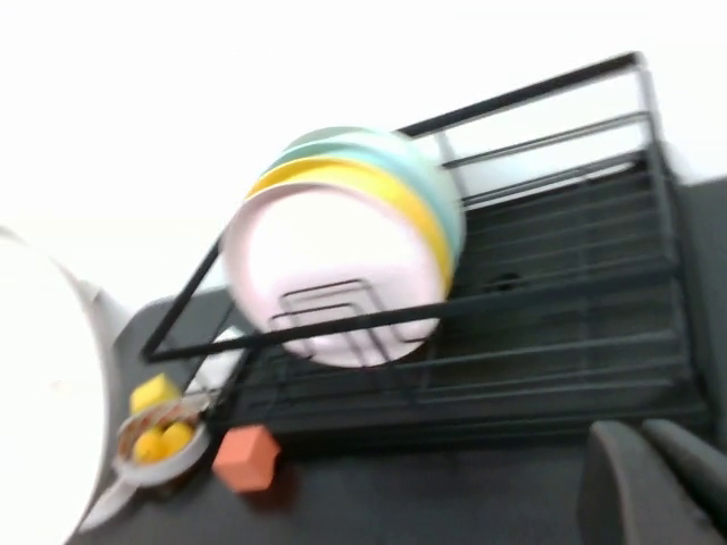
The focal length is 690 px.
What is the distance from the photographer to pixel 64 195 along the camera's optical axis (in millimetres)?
909

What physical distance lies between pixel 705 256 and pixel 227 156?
525 mm

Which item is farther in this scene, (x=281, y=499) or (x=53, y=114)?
(x=53, y=114)

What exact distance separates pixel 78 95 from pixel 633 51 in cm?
59.3

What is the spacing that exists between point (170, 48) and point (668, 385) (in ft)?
1.92

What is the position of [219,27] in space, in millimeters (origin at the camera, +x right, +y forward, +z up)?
(-144, 707, 265)

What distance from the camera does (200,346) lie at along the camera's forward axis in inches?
22.00

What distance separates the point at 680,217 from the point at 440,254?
195 millimetres

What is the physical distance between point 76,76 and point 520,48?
48.9 cm

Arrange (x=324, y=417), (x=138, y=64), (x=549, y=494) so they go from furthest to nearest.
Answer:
(x=138, y=64), (x=324, y=417), (x=549, y=494)

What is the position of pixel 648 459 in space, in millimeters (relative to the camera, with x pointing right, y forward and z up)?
(41, 99, -24)

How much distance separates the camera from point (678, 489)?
0.299 ft

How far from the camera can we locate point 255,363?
67.0 cm

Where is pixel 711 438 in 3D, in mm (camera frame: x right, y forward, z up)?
(206, 409, -89)

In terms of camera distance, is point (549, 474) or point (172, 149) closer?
point (549, 474)

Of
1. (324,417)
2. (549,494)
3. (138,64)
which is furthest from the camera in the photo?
(138,64)

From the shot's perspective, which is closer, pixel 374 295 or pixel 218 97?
pixel 374 295

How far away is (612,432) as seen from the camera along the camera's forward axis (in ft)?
0.36

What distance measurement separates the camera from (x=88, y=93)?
794mm

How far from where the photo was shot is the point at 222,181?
2.749ft

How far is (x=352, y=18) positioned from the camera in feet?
2.18

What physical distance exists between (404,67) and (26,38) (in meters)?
0.42

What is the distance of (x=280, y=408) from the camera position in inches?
23.79
